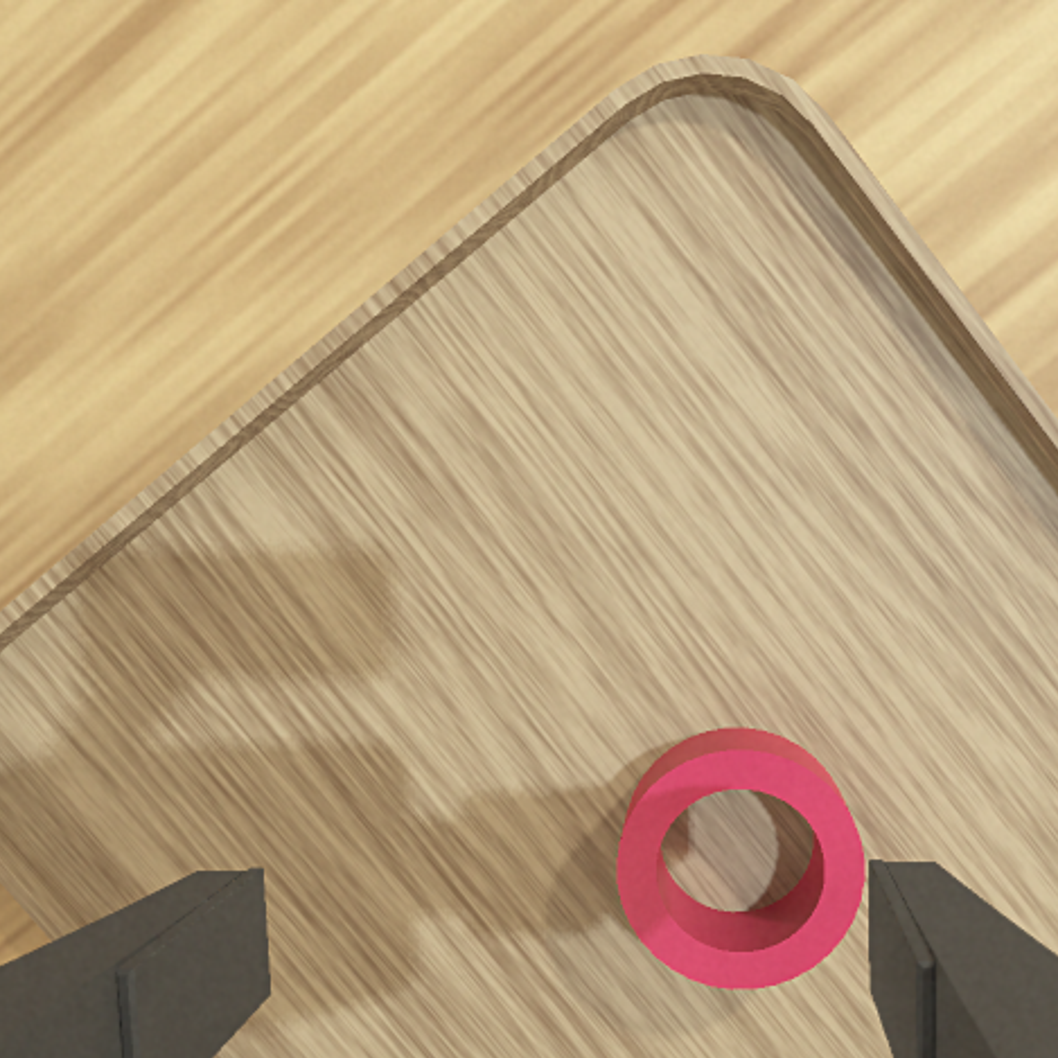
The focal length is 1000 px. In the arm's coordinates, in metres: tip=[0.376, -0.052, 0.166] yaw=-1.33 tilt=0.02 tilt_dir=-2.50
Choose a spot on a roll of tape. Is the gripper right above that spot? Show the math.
Roll of tape: at (756, 932)
Spot straight below the gripper: (615, 770)
Error right in the image ≈ 0.028 m
Error up in the image ≈ -0.030 m
Image right, in the arm's axes = (cos(yaw), sin(yaw)) = (cos(-1.33), sin(-1.33)) = (0.238, -0.971)
Image up, in the arm's axes = (-sin(yaw), cos(yaw)) = (0.971, 0.238)
Move = error right * image right + error up * image up = 0.028 * (0.238, -0.971) + (-0.030) * (0.971, 0.238) = (-0.022, -0.034) m
Goal = tip + move = (0.376, -0.052) + (-0.022, -0.034) = (0.354, -0.086) m
Length of the move = sqrt((-0.022)^2 + (-0.034)^2) = 0.040 m
Lined up (within 0.02 m)? 0.040 >= 0.02, so no
